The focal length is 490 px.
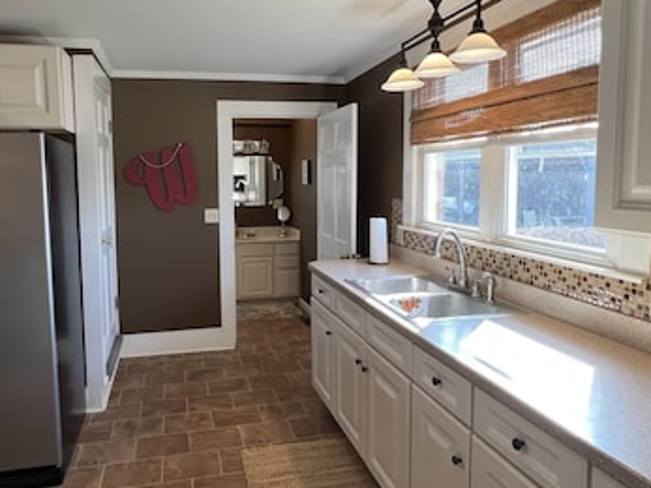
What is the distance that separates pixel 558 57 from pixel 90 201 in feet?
8.54

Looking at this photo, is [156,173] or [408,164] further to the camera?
[156,173]

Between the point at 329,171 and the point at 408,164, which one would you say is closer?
the point at 408,164

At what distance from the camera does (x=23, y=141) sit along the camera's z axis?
6.91 ft

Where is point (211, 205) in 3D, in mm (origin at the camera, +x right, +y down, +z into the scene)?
(-980, -333, 4047)

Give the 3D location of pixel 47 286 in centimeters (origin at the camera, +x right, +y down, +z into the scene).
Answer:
(-133, 20, 223)

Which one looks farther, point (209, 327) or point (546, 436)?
point (209, 327)

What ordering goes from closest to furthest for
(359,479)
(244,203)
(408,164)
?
1. (359,479)
2. (408,164)
3. (244,203)

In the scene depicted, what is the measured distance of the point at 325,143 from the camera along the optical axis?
400cm

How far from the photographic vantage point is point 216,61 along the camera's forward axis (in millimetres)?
3515

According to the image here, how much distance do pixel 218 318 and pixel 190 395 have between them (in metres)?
0.91

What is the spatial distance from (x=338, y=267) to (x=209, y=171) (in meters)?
1.59

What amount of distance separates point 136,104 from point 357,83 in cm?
180

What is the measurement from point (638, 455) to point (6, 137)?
8.09ft

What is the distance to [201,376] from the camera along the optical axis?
12.1 feet

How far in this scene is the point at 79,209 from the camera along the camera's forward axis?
292 cm

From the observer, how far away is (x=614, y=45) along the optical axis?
1322 millimetres

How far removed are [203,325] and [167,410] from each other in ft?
3.53

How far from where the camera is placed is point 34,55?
2.46 metres

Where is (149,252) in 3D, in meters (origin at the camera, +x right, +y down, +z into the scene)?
(-1.47, 0.06, 3.94)

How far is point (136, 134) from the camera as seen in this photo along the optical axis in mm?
3782

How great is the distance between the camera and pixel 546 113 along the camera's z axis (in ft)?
6.64

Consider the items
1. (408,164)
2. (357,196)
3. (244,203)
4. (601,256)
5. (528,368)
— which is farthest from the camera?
(244,203)
